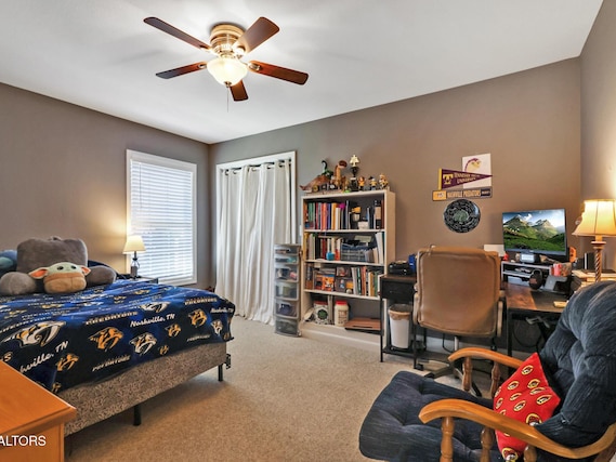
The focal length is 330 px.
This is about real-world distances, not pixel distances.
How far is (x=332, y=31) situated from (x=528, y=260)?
2359 mm

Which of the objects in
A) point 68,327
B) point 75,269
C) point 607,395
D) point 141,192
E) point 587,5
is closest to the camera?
point 607,395

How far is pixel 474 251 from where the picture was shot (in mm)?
2305

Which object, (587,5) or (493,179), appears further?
(493,179)

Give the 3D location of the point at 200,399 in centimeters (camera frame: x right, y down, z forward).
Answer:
(-77, 121, 231)

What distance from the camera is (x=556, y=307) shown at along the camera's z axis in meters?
2.00

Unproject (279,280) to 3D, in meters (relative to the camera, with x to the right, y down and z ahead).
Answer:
(-0.35, 0.60, 3.93)

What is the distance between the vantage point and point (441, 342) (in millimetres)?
3274

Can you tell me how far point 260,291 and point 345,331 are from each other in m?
1.43

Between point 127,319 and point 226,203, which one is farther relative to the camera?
point 226,203

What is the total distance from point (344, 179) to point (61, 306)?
9.43ft

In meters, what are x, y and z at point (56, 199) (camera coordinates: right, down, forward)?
(-2.65, -0.33, 3.34)

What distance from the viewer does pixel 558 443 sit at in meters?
0.97

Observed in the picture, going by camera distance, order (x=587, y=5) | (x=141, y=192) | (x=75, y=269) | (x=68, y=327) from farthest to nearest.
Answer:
1. (x=141, y=192)
2. (x=75, y=269)
3. (x=587, y=5)
4. (x=68, y=327)

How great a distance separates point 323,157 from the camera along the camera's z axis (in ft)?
13.2

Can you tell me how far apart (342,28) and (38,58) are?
95.1 inches

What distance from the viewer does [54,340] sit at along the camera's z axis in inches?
63.7

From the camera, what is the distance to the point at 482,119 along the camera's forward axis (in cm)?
311

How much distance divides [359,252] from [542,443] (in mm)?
2594

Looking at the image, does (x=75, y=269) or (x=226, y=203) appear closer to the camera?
(x=75, y=269)

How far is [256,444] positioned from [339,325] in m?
1.94

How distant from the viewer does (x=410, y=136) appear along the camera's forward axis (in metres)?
3.47

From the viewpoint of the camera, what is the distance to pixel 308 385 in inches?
101
